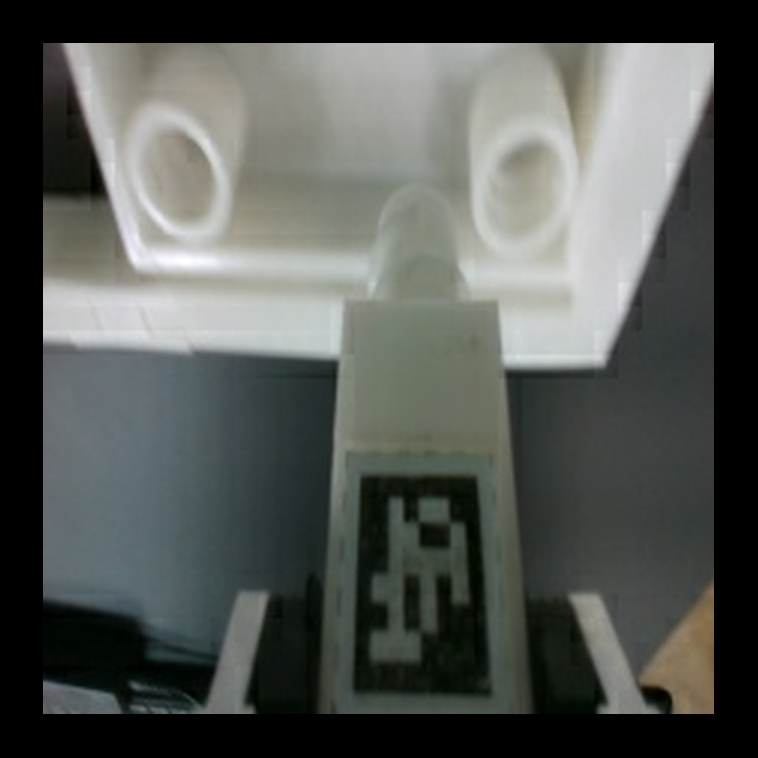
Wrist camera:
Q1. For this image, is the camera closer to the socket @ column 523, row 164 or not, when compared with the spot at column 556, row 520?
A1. yes

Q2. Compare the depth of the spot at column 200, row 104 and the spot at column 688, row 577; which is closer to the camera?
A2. the spot at column 200, row 104

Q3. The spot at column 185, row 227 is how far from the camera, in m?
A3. about 0.169 meters

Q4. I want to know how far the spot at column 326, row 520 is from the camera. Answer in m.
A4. about 0.327 meters

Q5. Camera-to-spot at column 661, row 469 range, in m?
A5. about 0.281 meters

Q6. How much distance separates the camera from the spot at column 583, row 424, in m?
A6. about 0.264 meters

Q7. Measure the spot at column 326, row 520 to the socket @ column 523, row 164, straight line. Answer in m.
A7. about 0.209 meters

